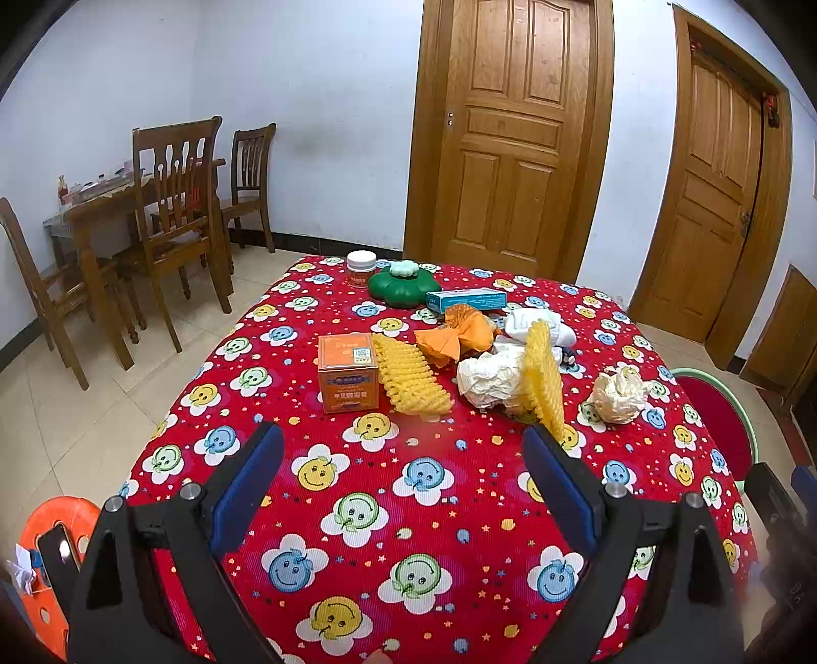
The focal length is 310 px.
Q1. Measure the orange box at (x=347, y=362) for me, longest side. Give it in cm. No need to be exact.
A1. 6 cm

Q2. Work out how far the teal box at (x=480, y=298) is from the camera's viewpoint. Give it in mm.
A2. 360 mm

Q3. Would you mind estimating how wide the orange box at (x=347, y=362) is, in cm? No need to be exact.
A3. 4 cm

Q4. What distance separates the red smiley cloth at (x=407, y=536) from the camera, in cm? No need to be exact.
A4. 16 cm

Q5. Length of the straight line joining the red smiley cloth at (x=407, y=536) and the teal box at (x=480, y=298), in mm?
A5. 272 mm

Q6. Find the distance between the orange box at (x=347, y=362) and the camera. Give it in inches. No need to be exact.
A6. 9 in

